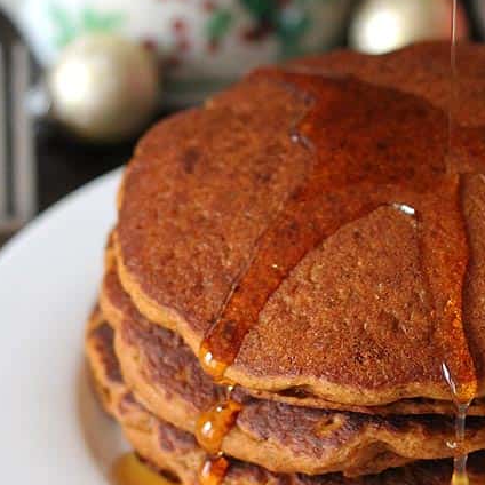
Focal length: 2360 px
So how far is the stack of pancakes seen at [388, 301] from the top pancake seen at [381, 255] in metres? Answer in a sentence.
The Euclidean distance from the stack of pancakes seen at [388, 301] to the top pancake seen at [381, 255] measures 0.011 metres.
